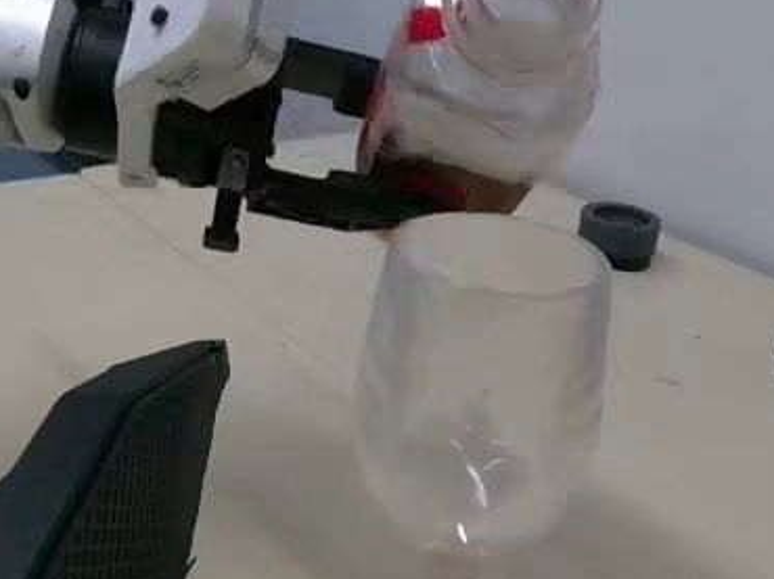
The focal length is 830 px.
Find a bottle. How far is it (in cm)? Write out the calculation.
Pixel: (486, 88)
Opposite edges: (399, 27), (591, 107)
Size in the image = √((591 − 399)² + (107 − 27)²) = 208 px
Real size ≈ 5.7 cm
Distance from the camera = focal length × real size ÷ size in the image = 830 × 5.7 ÷ 208 = 22.7 cm
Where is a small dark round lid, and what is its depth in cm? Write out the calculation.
Pixel: (626, 230)
Opposite edges: (580, 224), (656, 246)
Size in the image = √((656 − 580)² + (246 − 224)²) = 79 px
Real size ≈ 6.0 cm
Distance from the camera = focal length × real size ÷ size in the image = 830 × 6.0 ÷ 79 = 63.0 cm
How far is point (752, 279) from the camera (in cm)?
64.0
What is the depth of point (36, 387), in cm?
40.8
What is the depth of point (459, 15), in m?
0.21
